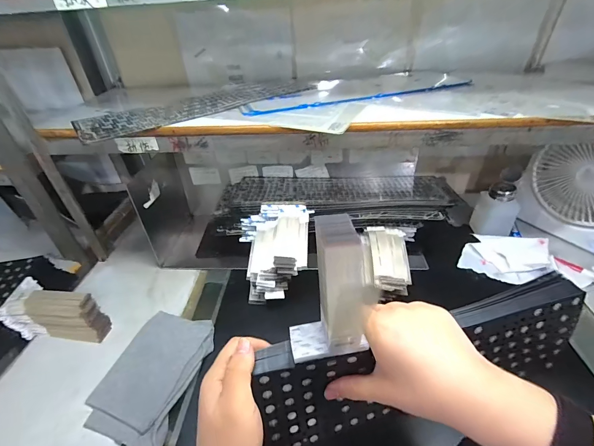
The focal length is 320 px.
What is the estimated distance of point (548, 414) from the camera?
22.0 centimetres

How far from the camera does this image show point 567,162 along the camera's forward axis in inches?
21.99

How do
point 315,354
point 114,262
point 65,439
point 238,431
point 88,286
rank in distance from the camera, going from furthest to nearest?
point 114,262 → point 88,286 → point 65,439 → point 315,354 → point 238,431

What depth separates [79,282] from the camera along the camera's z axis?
553 mm

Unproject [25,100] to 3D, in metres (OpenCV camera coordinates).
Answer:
(-0.625, -0.282, 0.730)

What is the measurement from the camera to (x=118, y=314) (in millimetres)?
494

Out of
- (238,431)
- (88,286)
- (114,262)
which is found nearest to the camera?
(238,431)

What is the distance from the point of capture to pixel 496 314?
31.9cm

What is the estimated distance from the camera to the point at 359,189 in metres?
0.583

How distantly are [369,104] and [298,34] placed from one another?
0.855 ft

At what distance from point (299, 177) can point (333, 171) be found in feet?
0.232

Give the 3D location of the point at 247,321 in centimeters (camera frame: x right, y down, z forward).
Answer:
(-7.7, 15.4, 49.8)

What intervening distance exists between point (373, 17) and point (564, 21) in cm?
36.4

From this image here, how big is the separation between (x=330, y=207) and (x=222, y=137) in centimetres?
20.5

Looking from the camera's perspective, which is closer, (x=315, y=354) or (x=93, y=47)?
(x=315, y=354)

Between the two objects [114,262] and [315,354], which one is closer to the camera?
[315,354]

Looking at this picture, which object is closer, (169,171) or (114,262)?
(114,262)

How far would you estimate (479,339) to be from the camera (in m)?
0.322

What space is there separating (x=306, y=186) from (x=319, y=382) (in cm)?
37.5

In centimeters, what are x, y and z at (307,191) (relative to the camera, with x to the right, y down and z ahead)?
(1.9, -5.8, 58.7)

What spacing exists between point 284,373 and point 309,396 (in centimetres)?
4.6

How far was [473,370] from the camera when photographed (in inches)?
9.74

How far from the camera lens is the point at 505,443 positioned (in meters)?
0.219
